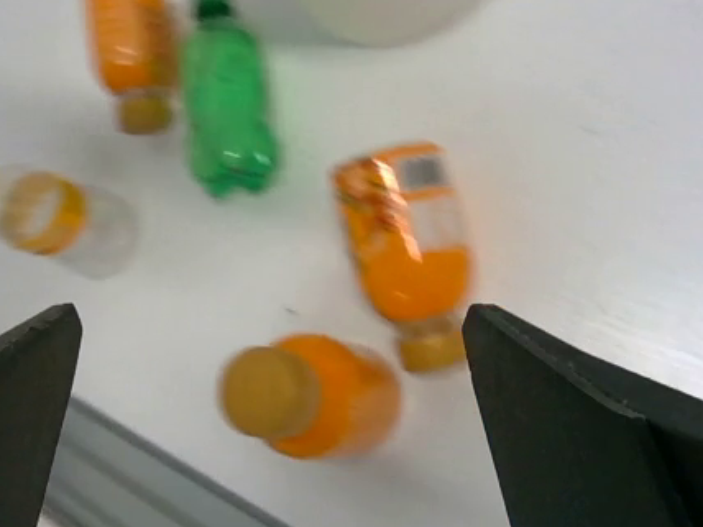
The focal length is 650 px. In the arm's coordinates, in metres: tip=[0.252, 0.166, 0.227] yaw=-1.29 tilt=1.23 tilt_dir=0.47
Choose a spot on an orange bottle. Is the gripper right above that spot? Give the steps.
Orange bottle: at (311, 394)
Spot straight below the gripper: (480, 390)
Gap right in the picture ≈ -0.054 m
Gap up in the picture ≈ -0.006 m
Picture right, in the arm's axes = (cos(yaw), sin(yaw)) = (cos(-1.29), sin(-1.29)) = (0.277, -0.961)
Picture up, in the arm's axes = (-sin(yaw), cos(yaw)) = (0.961, 0.277)
Move = gap right × picture right + gap up × picture up = -0.054 × (0.277, -0.961) + (-0.006) × (0.961, 0.277) = (-0.021, 0.050) m
New position = tip + move = (0.252, 0.166) + (-0.021, 0.050) = (0.231, 0.216) m
Distance to move = √((-0.021)² + 0.050²) = 0.054 m
Lined up (within 0.02 m)? 0.054 ≥ 0.02, so no
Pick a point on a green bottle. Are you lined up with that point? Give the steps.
Green bottle: at (224, 69)
Spot straight below the gripper: (480, 390)
Gap right in the picture ≈ -0.137 m
Gap up in the picture ≈ 0.213 m
Picture right, in the arm's axes = (cos(yaw), sin(yaw)) = (cos(-1.29), sin(-1.29)) = (0.277, -0.961)
Picture up, in the arm's axes = (-sin(yaw), cos(yaw)) = (0.961, 0.277)
Move = gap right × picture right + gap up × picture up = -0.137 × (0.277, -0.961) + 0.213 × (0.961, 0.277) = (0.167, 0.191) m
New position = tip + move = (0.252, 0.166) + (0.167, 0.191) = (0.419, 0.357) m
Distance to move = √(0.167² + 0.191²) = 0.254 m
Lined up (within 0.02 m)? 0.254 ≥ 0.02, so no
